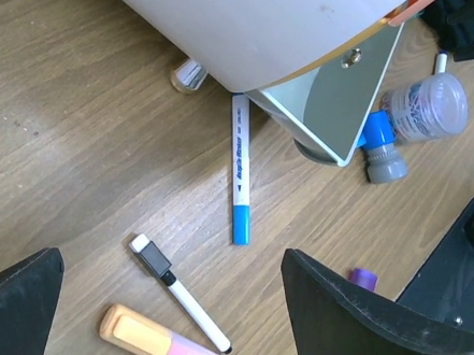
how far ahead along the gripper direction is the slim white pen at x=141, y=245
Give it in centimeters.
7.8
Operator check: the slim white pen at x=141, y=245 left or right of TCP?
left
